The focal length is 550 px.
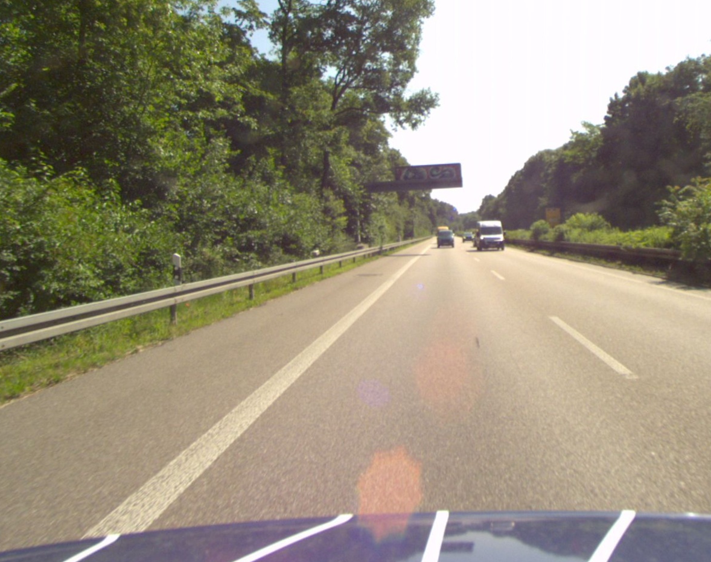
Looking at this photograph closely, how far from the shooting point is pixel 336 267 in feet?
88.2

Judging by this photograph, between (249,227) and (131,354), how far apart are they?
12.0 meters

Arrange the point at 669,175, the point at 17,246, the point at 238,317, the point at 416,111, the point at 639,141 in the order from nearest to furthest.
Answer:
the point at 17,246 → the point at 238,317 → the point at 416,111 → the point at 669,175 → the point at 639,141

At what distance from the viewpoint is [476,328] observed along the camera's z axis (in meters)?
9.56

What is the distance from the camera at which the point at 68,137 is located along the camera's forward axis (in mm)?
14009

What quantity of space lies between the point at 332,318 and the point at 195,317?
3.19 m

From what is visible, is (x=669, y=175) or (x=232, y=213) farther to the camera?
(x=669, y=175)

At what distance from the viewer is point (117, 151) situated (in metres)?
16.5

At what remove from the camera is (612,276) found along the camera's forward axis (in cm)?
1771

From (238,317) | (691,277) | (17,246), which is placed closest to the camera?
(17,246)

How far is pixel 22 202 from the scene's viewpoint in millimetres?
9636

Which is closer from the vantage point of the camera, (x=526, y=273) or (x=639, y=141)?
(x=526, y=273)

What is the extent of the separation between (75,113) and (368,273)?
12258mm

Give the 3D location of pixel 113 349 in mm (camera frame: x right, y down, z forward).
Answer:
(-3664, 1034, 9515)

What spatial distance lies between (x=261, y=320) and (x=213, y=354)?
3096mm

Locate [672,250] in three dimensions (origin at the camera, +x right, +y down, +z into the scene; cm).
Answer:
(1044, -98, 1649)

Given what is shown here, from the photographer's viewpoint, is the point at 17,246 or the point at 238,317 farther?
the point at 238,317

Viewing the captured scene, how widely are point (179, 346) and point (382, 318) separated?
3772 millimetres

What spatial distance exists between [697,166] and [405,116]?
36057mm

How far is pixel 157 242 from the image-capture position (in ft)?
43.2

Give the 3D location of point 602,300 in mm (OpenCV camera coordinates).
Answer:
(5882, 477, 12237)

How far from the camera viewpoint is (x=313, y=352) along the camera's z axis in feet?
27.0

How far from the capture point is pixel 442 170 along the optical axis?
42753 mm
